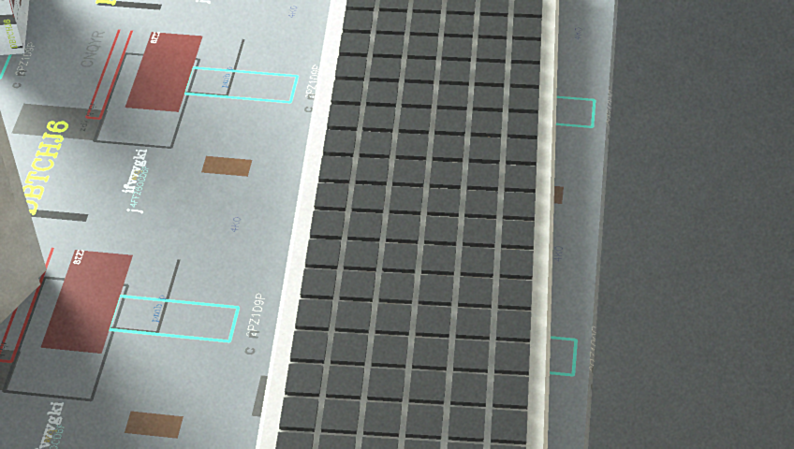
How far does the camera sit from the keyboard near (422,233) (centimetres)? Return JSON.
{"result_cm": 79.1}
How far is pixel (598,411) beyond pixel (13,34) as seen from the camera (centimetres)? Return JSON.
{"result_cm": 74.0}
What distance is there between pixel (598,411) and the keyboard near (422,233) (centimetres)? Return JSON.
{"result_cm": 88.2}
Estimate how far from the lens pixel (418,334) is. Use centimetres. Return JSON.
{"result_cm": 74.8}
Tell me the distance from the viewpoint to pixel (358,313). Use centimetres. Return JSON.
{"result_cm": 75.5}
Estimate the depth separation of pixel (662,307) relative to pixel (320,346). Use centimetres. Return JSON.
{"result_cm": 97.6}
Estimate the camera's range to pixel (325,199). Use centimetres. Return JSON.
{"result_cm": 80.3}
